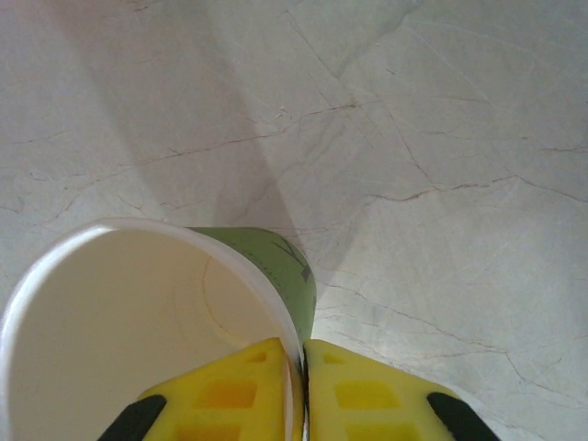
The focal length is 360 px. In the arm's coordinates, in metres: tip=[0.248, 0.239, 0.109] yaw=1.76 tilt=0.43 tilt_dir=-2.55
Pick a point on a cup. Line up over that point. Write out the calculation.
Cup: pixel (131, 303)
Going straight down, the gripper lands at: (327, 277)
Gap right in the picture: about -0.068 m
Gap up in the picture: about 0.003 m
Picture right, in the arm's axes = (cos(yaw), sin(yaw)) = (cos(1.76), sin(1.76)) = (-0.188, 0.982)
Picture up, in the arm's axes = (-sin(yaw), cos(yaw)) = (-0.982, -0.188)
Move = gap right * picture right + gap up * picture up = -0.068 * (-0.188, 0.982) + 0.003 * (-0.982, -0.188) = (0.010, -0.067) m
New position = tip + move = (0.248, 0.239) + (0.010, -0.067) = (0.258, 0.172) m
Distance to move = sqrt(0.010^2 + (-0.067)^2) = 0.068 m
Lined up before the move (within 0.02 m)? 0.068 >= 0.02, so no
